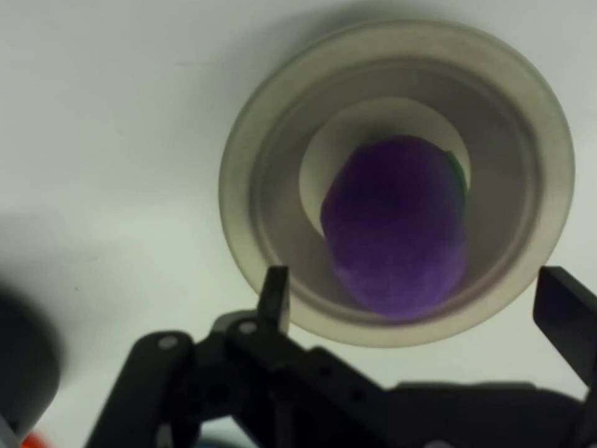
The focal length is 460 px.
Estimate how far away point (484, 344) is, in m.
0.28
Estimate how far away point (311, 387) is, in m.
0.09
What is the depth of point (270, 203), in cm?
22.4
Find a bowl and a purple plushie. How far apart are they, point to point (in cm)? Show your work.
Bowl: at (438, 64), depth ≈ 18.6 cm
Purple plushie: at (391, 207), depth ≈ 18.1 cm
Gap in the image plane ≈ 6.2 cm
Depth gap = 18.6 − 18.1 = 0.5 cm
Straight-line distance = √(gap in the image plane² + depth gap²) = √(6.2² + 0.5²) = 6.2 cm
